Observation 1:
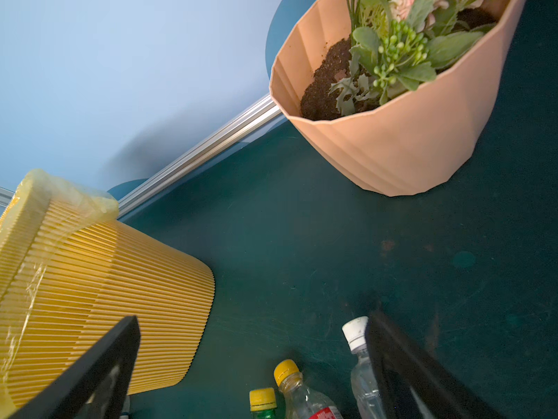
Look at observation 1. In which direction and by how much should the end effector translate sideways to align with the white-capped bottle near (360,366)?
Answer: right: 107 millimetres
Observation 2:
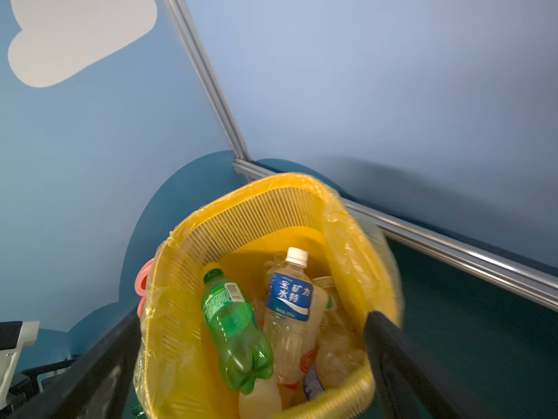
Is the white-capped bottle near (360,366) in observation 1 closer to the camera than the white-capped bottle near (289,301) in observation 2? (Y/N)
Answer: Y
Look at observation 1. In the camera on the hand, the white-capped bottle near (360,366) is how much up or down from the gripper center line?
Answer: down: 143 millimetres
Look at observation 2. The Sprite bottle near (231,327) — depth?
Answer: about 275 millimetres
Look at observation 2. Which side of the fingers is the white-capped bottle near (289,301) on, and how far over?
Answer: right: 64 millimetres
